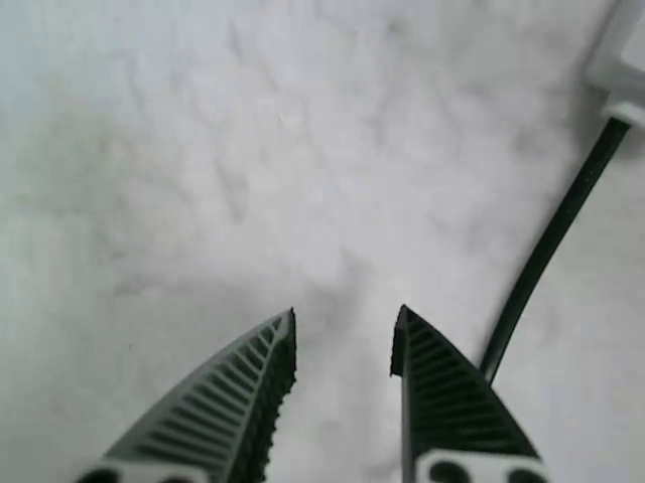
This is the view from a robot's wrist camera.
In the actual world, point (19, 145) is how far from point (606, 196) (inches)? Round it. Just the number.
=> 7
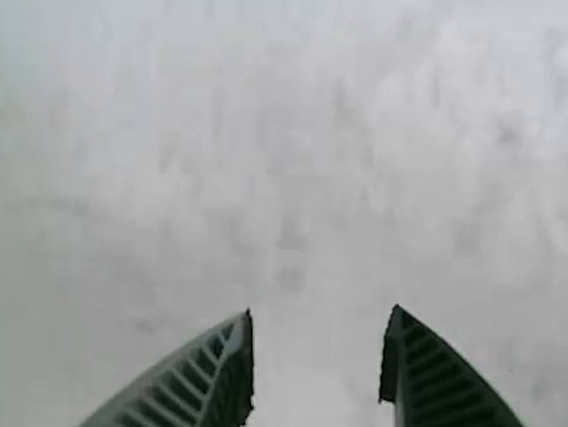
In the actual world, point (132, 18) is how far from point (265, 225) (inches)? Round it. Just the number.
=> 3
